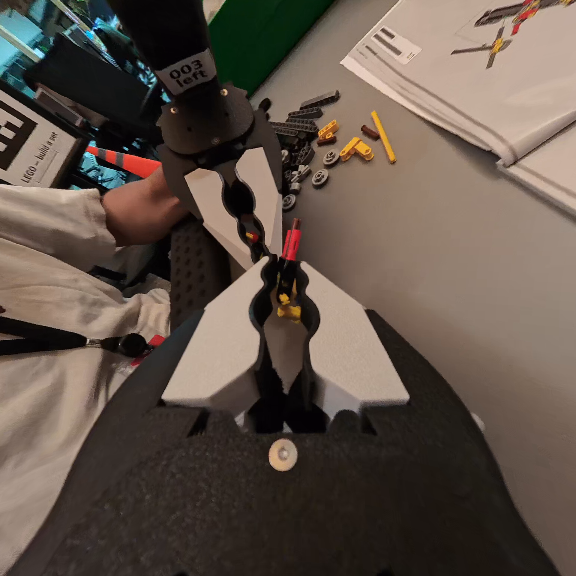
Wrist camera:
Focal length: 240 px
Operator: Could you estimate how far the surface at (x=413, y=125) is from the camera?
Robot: About 211 millimetres.
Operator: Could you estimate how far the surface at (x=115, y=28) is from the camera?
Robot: About 3098 millimetres.
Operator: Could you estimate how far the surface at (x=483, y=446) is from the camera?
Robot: About 54 millimetres.
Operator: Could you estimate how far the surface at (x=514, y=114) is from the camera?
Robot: About 154 millimetres.
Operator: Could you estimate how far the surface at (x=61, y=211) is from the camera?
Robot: About 344 millimetres.
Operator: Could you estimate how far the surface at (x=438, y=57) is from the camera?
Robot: About 214 millimetres.
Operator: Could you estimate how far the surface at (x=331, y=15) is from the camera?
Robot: Somewhere near 348 millimetres.
